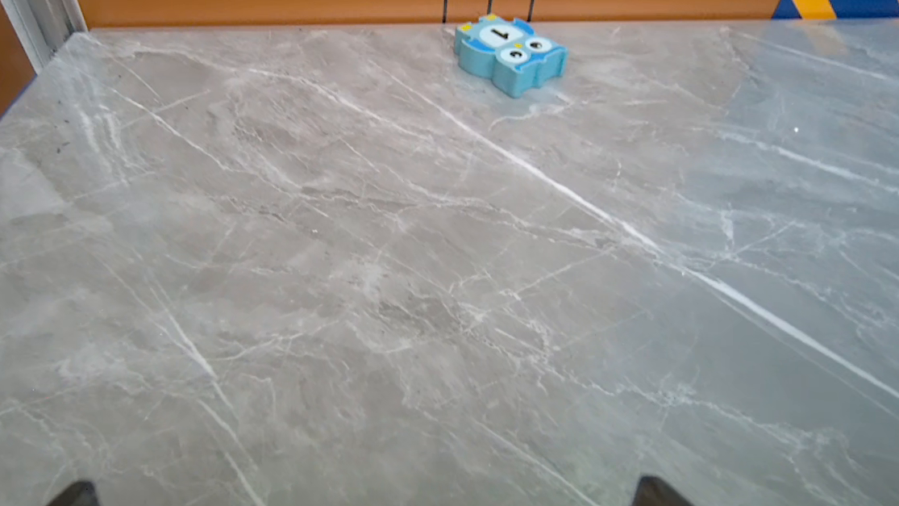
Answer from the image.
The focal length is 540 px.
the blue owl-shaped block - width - 7.5 cm
